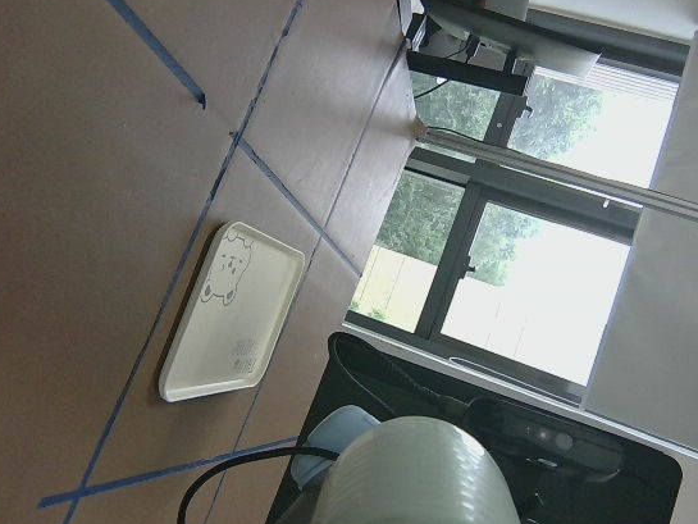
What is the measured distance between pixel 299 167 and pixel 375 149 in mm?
378

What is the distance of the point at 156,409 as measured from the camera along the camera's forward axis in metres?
0.69

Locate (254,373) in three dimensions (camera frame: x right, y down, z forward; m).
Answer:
(-0.148, 0.174, 0.940)

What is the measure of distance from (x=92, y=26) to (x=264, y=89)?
0.27 m

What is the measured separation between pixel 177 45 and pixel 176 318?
0.956 feet

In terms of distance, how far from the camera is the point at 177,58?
0.52 meters

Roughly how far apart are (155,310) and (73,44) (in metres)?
0.29

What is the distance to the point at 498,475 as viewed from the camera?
0.18 metres

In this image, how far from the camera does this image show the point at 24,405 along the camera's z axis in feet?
1.58

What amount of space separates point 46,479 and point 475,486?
0.50 m

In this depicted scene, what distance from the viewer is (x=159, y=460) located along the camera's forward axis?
739mm

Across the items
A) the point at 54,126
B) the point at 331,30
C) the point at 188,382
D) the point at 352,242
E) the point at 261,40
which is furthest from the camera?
the point at 352,242

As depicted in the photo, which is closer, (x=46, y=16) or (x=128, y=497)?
(x=46, y=16)

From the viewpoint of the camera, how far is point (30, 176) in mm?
411

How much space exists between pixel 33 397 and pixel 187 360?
23.6cm

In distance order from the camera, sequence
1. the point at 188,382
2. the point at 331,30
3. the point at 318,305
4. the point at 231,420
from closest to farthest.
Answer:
the point at 188,382 → the point at 331,30 → the point at 231,420 → the point at 318,305

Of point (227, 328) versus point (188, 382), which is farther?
point (227, 328)

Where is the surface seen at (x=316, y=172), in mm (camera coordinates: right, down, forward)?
(-49, -138, 915)

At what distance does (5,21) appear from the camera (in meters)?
0.36

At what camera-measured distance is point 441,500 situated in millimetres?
149

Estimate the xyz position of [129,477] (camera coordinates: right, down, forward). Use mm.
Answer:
(-246, 243, 684)

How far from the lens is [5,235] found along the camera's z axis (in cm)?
41.0
